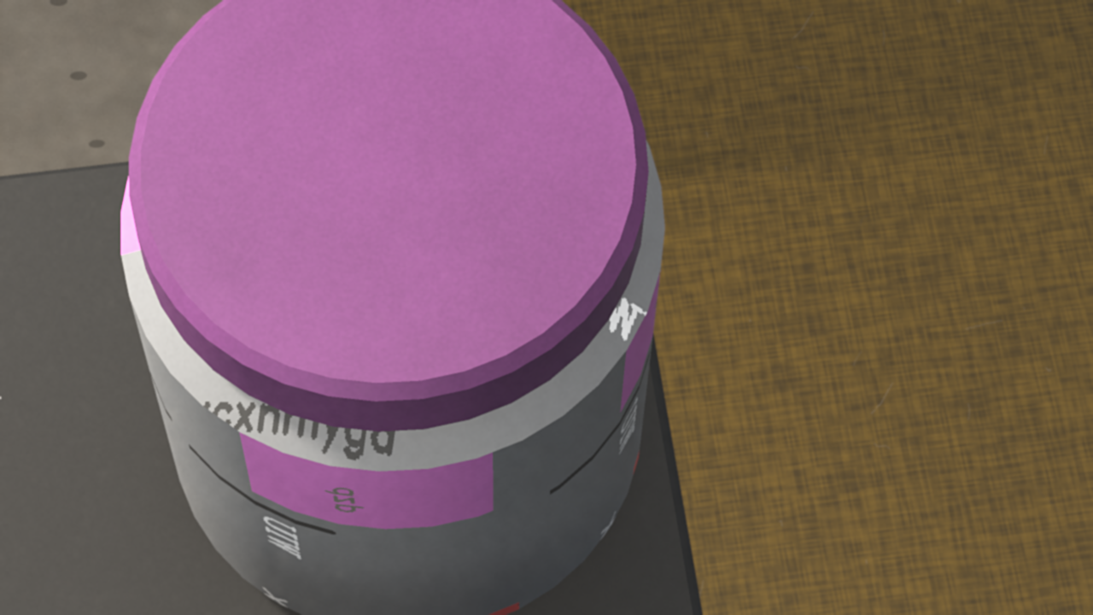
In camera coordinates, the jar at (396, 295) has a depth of 40 centimeters.
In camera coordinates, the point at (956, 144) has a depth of 129 centimeters.
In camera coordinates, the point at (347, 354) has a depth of 40 centimeters.
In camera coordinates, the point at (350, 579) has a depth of 45 centimeters.
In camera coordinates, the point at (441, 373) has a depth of 40 centimeters.
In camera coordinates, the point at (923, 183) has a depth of 128 centimeters.
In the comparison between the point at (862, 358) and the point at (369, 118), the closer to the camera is the point at (369, 118).
